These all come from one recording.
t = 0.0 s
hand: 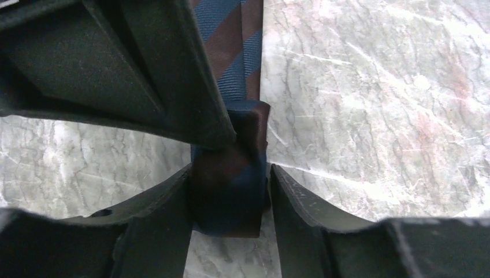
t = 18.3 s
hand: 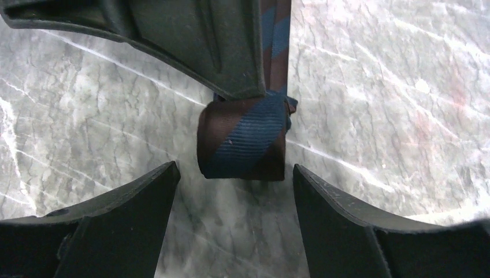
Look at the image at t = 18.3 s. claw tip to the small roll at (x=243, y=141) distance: 43 mm.
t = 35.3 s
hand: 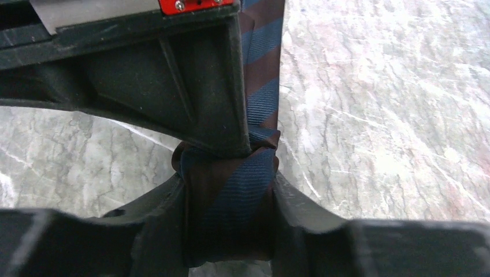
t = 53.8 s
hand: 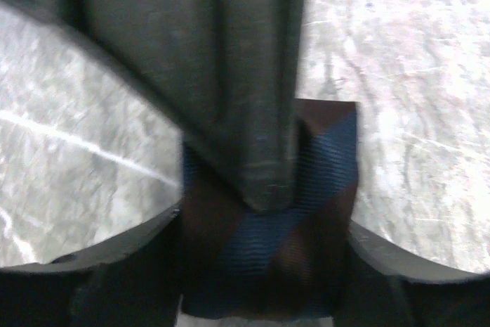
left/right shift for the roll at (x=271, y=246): 7 mm to the right.
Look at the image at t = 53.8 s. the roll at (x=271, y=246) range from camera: 97 mm.
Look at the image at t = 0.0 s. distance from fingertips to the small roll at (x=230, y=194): 28 mm.
